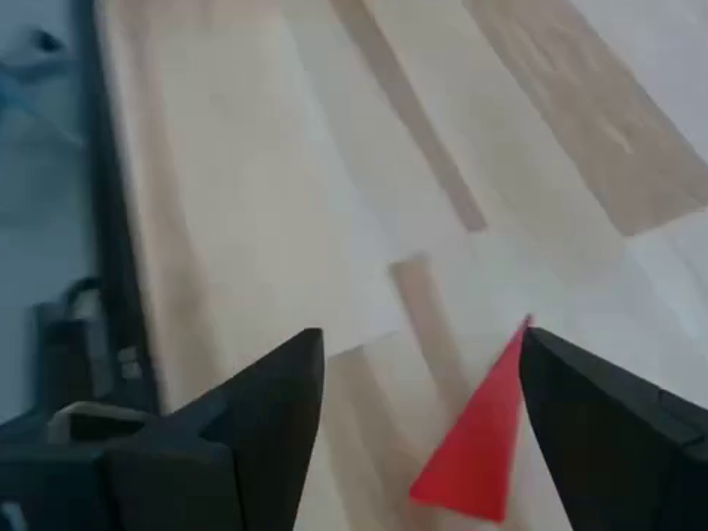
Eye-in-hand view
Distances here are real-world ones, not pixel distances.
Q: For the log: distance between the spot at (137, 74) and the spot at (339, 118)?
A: roughly 123mm
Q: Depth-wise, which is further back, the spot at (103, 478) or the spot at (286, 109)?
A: The spot at (286, 109), by depth.
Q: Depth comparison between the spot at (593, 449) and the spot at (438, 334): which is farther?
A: The spot at (438, 334), I'd say.
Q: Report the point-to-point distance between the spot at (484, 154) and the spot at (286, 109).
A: Somewhere around 98mm.
